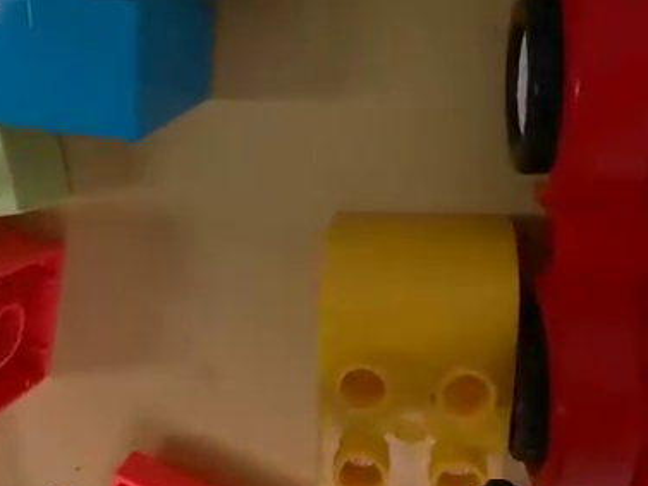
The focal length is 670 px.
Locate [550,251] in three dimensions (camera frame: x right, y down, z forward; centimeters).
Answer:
(3.5, 0.1, 10.7)

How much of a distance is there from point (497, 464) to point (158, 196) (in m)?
0.080

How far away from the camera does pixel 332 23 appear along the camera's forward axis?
0.121m

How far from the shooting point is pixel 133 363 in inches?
5.59

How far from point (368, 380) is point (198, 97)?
2.32 inches

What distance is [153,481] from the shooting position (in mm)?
136

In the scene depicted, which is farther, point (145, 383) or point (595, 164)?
point (145, 383)

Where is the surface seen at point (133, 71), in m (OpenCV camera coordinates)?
(-0.027, -0.024, 0.094)

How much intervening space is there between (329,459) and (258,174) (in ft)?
0.178

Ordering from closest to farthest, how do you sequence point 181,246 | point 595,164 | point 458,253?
1. point 595,164
2. point 458,253
3. point 181,246

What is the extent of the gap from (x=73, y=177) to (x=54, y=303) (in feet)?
0.089

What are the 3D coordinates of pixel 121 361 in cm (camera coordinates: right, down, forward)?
(-4.4, 2.6, 14.2)

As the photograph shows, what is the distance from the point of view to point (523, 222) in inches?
4.92

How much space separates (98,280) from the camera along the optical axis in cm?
13.9

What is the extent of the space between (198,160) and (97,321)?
0.139ft

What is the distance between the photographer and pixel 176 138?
5.11 inches

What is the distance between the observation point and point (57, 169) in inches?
5.15

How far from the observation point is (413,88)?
0.401 ft

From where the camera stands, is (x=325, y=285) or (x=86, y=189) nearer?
(x=325, y=285)

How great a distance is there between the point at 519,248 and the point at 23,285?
9.4 centimetres

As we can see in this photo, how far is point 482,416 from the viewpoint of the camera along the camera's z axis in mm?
108

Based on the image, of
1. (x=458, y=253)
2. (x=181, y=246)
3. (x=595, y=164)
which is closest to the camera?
(x=595, y=164)

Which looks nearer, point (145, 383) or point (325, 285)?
point (325, 285)
